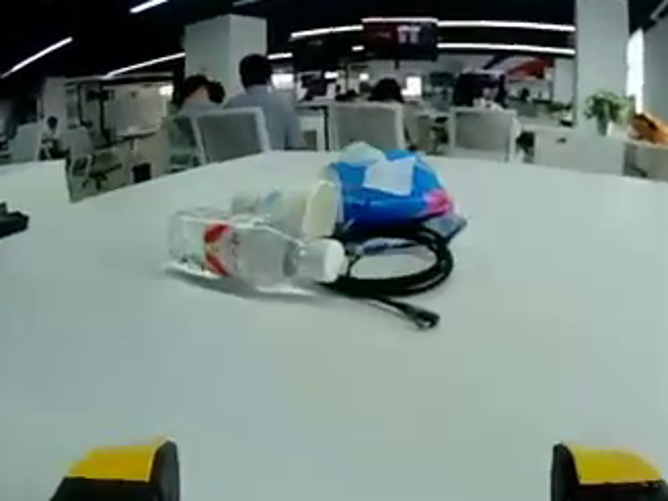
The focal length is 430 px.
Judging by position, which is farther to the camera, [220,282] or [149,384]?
[220,282]

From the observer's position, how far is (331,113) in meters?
2.810

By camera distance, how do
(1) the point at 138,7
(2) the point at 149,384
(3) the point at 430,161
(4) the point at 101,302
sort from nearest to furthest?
(2) the point at 149,384, (4) the point at 101,302, (3) the point at 430,161, (1) the point at 138,7

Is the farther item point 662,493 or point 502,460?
point 502,460

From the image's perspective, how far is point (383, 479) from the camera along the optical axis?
168 millimetres

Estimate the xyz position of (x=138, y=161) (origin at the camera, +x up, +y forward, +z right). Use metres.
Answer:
(1.052, 4.680, -2.300)

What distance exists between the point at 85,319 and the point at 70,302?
4.6cm

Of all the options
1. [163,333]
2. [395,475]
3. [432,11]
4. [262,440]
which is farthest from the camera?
[432,11]

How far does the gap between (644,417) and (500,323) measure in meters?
0.129

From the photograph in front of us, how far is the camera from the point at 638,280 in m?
0.340

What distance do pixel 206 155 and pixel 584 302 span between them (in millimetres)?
2314

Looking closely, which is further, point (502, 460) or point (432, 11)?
point (432, 11)

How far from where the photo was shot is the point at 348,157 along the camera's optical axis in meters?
0.500

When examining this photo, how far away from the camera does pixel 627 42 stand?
410.1 centimetres

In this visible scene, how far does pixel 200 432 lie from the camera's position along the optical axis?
199mm

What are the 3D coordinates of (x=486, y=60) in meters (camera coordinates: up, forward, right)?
(2.500, 5.057, 1.965)

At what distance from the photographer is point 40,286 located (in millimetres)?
378

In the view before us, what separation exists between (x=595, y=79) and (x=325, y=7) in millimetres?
3668

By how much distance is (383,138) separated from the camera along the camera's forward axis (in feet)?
8.816

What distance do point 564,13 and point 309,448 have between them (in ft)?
20.314

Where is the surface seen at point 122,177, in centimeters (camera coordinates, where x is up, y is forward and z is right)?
(83.5, 450.2, -241.9)

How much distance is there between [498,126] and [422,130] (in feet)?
1.921

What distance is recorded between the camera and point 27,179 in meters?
1.741
